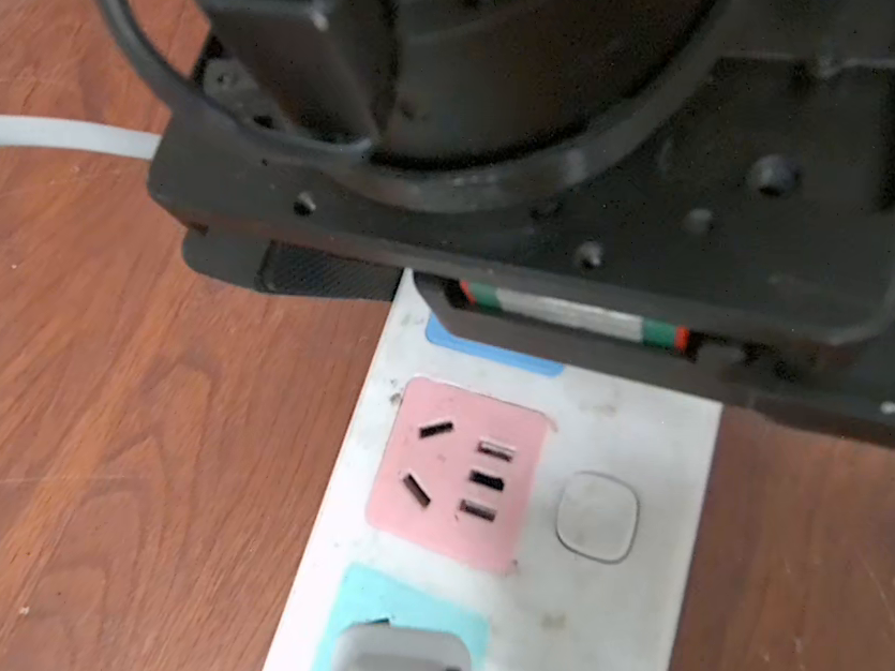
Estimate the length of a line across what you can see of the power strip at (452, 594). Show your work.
Real span ~ 8.7 cm
Opposite edges: (301, 560), (673, 644)
Span in pixels = sqrt((673 - 301)**2 + (644 - 560)**2) = 381 px
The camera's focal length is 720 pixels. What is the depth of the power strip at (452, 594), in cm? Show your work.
Distance = focal length * real span / span in pixels = 720 * 8.7 / 381 = 16.4 cm
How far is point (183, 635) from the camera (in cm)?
18.8
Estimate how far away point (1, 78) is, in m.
0.27
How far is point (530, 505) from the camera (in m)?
0.17
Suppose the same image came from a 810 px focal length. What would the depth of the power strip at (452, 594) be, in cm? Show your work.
Distance = focal length * real span / span in pixels = 810 * 8.7 / 381 = 18.5 cm
